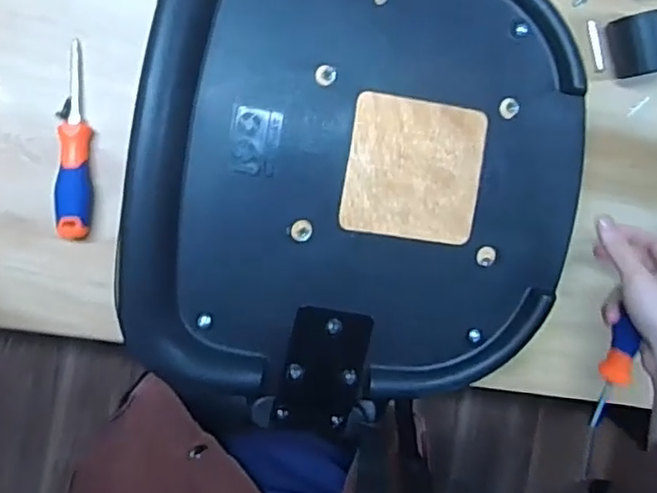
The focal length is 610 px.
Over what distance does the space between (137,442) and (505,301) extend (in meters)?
0.362

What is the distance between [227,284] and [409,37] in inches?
11.06

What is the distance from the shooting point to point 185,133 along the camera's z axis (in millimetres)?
505

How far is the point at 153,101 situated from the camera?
47.9 centimetres

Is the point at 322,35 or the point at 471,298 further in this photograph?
the point at 471,298

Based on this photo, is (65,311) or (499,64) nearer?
(499,64)

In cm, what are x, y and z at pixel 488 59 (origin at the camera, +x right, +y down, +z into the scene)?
(15.2, -17.8, 55.7)

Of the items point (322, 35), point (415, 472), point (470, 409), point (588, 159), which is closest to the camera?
point (322, 35)

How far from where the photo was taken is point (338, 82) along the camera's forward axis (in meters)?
0.532

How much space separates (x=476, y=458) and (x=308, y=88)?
1.286 meters

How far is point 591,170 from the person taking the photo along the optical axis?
67.1cm

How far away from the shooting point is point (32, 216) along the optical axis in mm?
590

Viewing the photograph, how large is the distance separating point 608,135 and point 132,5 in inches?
20.43

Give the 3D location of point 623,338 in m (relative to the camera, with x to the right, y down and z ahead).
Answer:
(0.271, 0.083, 0.564)

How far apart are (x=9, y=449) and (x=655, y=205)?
137.5cm

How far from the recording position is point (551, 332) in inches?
25.89

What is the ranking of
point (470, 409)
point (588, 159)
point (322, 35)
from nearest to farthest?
point (322, 35)
point (588, 159)
point (470, 409)

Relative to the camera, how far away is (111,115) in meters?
0.584

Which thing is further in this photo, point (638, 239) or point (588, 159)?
point (588, 159)

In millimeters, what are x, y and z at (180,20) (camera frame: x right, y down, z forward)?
(-120, -183, 478)

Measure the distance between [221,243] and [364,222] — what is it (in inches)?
5.02

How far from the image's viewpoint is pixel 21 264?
1.973 feet

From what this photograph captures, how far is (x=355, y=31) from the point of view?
53.3 cm
